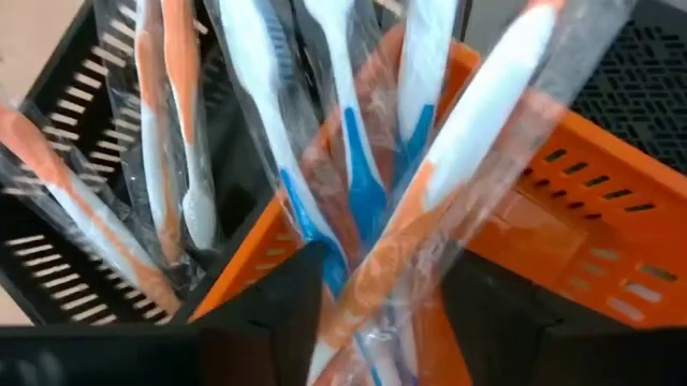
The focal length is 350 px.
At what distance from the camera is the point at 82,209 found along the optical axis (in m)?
0.15

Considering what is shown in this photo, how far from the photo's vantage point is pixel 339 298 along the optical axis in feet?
0.33

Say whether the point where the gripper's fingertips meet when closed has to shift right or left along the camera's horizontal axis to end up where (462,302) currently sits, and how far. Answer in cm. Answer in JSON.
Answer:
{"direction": "right", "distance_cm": 1.9}

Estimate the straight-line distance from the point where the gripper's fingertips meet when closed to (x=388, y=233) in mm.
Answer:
18

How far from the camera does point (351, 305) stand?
0.10 m

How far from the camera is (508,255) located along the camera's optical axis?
0.14 meters

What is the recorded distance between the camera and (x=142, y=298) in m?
0.16

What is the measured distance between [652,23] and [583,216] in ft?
1.22

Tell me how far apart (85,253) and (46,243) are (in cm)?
1.6

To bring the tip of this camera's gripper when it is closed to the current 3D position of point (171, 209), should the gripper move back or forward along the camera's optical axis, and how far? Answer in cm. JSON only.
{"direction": "forward", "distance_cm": 4.7}

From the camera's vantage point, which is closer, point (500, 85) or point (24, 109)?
point (500, 85)

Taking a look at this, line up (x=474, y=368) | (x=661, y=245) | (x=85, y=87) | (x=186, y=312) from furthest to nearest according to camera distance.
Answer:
1. (x=85, y=87)
2. (x=186, y=312)
3. (x=661, y=245)
4. (x=474, y=368)

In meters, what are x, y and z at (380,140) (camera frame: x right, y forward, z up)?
(0.010, 0.101, 0.016)

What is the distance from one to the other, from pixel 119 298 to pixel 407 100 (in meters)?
0.15

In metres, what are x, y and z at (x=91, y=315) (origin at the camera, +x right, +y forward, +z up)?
(-0.106, 0.145, -0.051)

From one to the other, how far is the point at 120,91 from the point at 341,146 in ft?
0.40

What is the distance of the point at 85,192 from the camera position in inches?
5.74

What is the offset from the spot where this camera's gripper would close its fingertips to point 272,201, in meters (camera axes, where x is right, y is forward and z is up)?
(-0.034, 0.003, 0.017)

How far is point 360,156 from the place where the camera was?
98mm

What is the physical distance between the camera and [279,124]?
98 mm

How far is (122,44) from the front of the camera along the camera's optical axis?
149mm

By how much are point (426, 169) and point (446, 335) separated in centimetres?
9.4

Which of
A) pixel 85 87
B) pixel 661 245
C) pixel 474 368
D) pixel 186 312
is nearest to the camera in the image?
pixel 474 368

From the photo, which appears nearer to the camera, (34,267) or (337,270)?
(337,270)

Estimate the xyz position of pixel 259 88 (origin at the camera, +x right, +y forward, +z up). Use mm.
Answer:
(-24, 97, 30)

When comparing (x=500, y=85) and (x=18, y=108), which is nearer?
(x=500, y=85)
